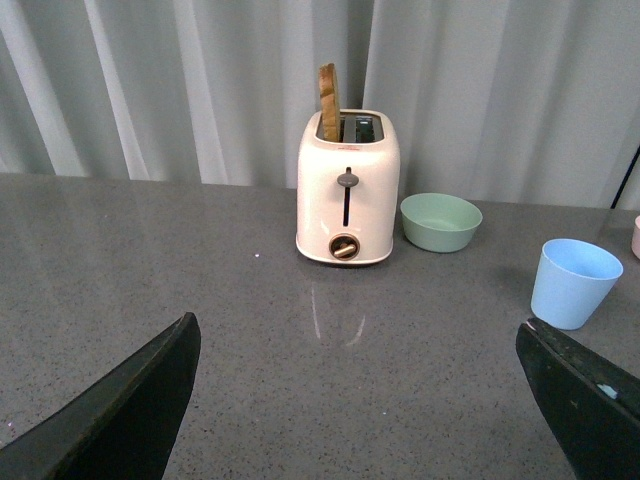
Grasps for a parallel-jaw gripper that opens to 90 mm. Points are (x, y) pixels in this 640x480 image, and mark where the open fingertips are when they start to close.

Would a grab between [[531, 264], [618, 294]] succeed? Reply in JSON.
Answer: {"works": true}

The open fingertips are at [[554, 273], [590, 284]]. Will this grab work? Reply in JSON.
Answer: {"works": false, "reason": "misses"}

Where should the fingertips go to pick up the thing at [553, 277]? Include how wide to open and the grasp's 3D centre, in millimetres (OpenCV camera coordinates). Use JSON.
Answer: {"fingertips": [[530, 265], [618, 295]], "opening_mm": 90, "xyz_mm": [287, 38, 450]}

